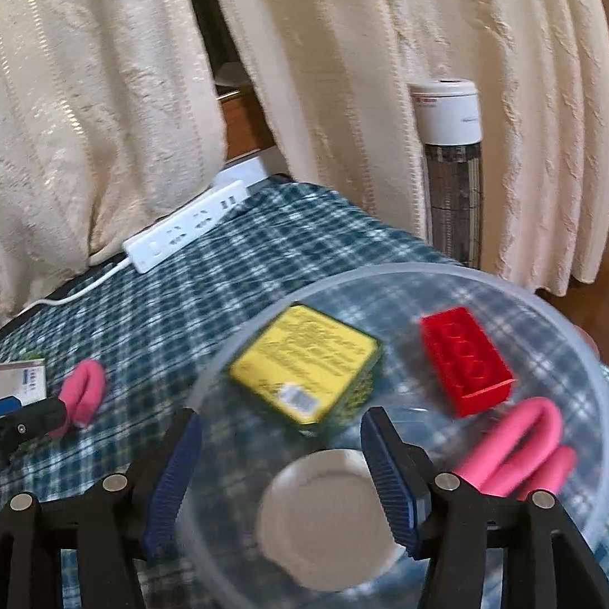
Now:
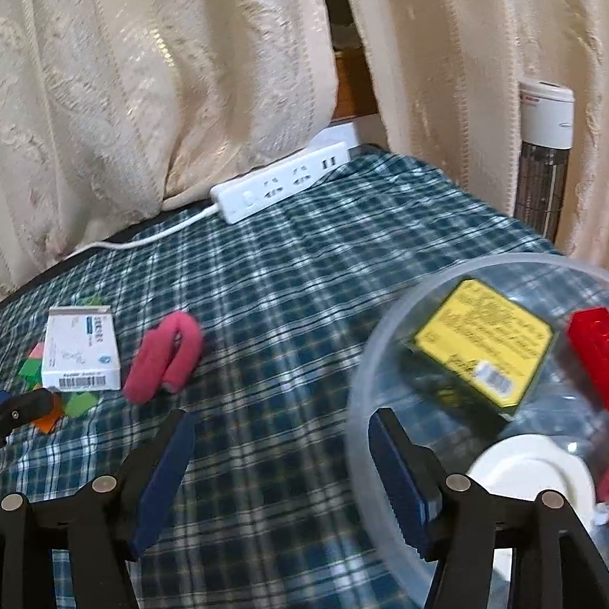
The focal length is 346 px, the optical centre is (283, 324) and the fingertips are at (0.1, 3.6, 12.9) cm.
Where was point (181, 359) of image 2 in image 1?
[87, 400]
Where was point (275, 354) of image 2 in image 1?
[153, 389]
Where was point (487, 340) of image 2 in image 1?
[299, 363]
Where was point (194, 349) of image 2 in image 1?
[97, 391]
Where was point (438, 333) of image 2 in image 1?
[251, 361]
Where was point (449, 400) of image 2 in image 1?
[274, 420]
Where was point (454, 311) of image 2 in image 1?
[271, 338]
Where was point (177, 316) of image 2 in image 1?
[86, 363]
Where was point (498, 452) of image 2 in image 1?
[296, 469]
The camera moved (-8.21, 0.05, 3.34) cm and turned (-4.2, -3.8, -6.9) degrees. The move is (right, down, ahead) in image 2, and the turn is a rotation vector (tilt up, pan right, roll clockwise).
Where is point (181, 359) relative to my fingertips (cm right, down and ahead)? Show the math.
Match in image 1: (87, 400)
Lens distortion: too large to triangulate
Depth ≈ 22.9 cm
Right of the camera ≈ -7.0 cm
Down from the camera ≈ 2.4 cm
Offset = (right, down, depth) − fingertips = (-7.0, 2.4, 22.9) − (0.1, 3.6, 12.9) = (-7.1, -1.2, 10.0) cm
Is that point where the fingertips would close? no
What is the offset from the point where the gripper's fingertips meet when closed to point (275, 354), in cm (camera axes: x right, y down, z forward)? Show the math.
Match in image 1: (153, 389)
Lens distortion: too large to triangulate
Depth ≈ 22.6 cm
Right of the camera = (x − centre x) × depth / focal length = (275 − 283) × 22.6 / 346 = -0.5 cm
Down from the camera = (y − centre y) × depth / focal length = (354 − 324) × 22.6 / 346 = 2.0 cm
Offset = (right, down, depth) − fingertips = (-0.5, 2.0, 22.6) − (0.1, 3.6, 12.9) = (-0.6, -1.6, 9.7) cm
Is that point where the fingertips would close? no
